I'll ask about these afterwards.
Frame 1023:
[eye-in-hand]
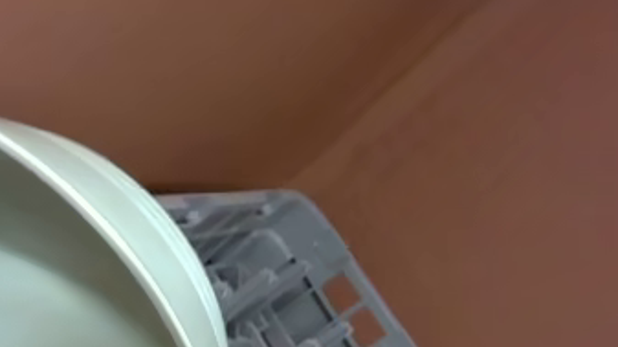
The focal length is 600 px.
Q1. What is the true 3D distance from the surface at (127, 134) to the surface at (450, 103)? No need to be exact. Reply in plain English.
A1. Straight line: 30cm.

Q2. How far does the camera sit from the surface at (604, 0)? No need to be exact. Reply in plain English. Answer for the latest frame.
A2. Close to 50cm.

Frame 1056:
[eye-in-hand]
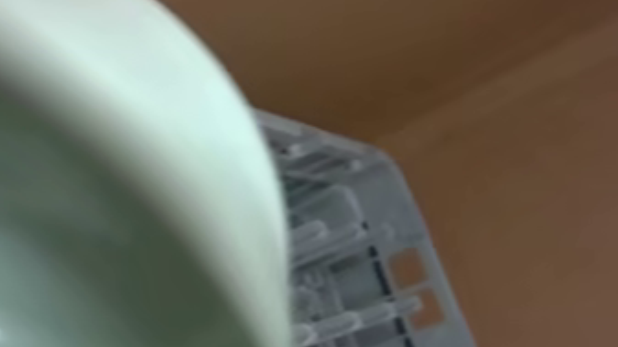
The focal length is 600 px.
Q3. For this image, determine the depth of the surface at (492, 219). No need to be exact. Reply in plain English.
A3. Somewhere near 55cm.

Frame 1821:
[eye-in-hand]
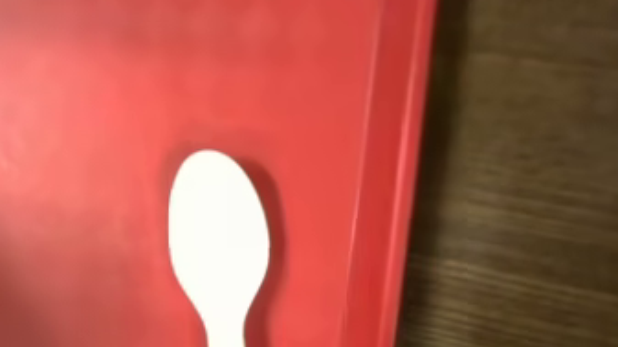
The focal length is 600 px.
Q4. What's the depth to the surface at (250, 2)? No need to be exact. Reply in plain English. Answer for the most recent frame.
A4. About 20cm.

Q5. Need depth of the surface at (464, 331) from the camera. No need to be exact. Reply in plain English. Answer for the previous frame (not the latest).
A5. 45cm or so.

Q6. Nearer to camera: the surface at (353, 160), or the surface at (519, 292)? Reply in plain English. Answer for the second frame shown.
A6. The surface at (353, 160) is in front.

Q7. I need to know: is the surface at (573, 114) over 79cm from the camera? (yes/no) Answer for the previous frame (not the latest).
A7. No

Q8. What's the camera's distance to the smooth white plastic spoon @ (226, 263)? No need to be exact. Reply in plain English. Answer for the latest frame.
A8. Approximately 19cm.

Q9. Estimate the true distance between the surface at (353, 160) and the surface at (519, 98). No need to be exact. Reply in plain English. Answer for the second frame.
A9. Close to 19cm.

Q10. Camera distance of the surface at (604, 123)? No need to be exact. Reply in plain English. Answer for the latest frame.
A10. Its depth is about 20cm.

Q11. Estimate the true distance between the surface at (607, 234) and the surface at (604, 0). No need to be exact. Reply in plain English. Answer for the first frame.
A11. 18cm or so.

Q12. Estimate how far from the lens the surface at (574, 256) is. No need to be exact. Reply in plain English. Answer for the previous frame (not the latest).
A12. Depth: 51cm.

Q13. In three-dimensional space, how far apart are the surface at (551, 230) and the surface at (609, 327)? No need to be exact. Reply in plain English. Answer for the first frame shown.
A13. My estimate is 9cm.

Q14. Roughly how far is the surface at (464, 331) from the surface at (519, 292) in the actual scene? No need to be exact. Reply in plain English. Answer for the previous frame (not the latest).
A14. Somewhere around 10cm.

